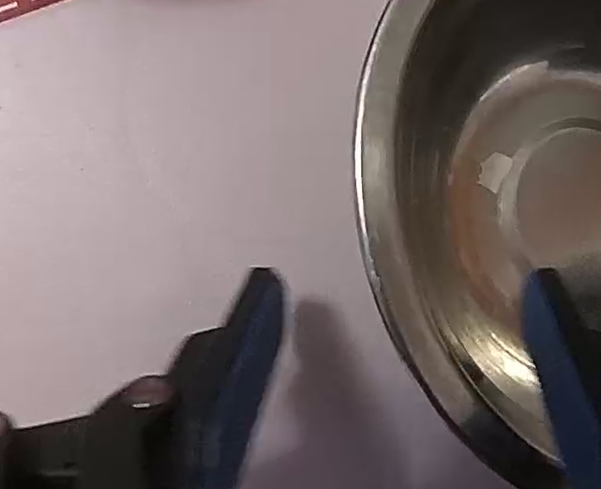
What is the true 3D distance from the spot at pixel (238, 385) to the spot at pixel (180, 418)? In metres, please.
=> 0.014 m
What's the depth to the spot at pixel (135, 264)?
(A) 0.145 m (B) 0.038 m (C) 0.283 m (D) 0.074 m
=> A
Compute the norm of the vector from the spot at pixel (135, 264) to the spot at pixel (216, 245).
(A) 0.022 m (B) 0.041 m
=> A
When you look at this photo, can you tell me which of the two, the spot at pixel (19, 340) or the spot at pixel (238, 385), is positioned farther away from the camera that took it?
(A) the spot at pixel (238, 385) (B) the spot at pixel (19, 340)
=> B
Does the spot at pixel (8, 213) fall at a range of less than 0.3 m from the camera?
(A) Yes (B) No
=> A
Let me know the depth of the spot at pixel (212, 386).
(A) 0.088 m (B) 0.184 m
=> A
